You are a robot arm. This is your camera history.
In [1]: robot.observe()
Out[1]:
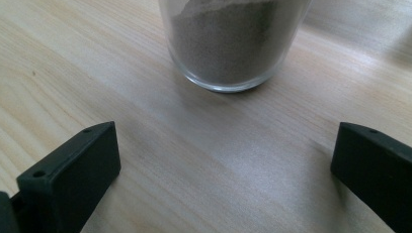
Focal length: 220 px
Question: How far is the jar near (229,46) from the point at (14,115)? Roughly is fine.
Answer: 8cm

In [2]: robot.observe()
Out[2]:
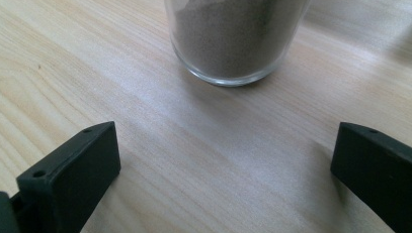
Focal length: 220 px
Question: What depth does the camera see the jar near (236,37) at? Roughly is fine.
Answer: 6cm

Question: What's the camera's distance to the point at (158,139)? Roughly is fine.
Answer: 7cm

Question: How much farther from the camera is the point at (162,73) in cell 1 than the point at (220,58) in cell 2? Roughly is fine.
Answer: 2cm

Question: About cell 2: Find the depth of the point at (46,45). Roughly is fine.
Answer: 9cm

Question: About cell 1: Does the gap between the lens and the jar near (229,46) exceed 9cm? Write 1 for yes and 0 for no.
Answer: 0

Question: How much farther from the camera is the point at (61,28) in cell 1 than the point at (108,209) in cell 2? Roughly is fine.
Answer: 3cm

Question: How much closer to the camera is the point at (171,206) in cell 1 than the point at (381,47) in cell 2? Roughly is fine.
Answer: 3cm

